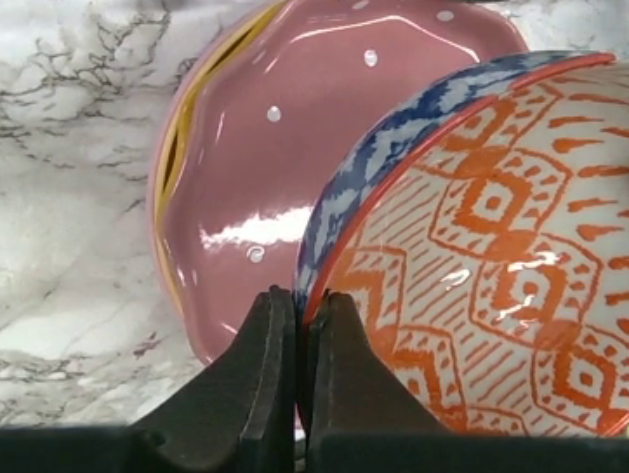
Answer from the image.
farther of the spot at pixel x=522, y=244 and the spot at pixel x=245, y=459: spot at pixel x=522, y=244
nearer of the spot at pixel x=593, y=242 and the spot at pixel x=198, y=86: spot at pixel x=593, y=242
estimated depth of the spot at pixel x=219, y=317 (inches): 10.9
